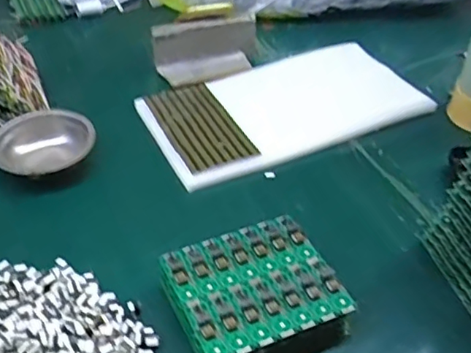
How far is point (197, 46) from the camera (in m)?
0.838
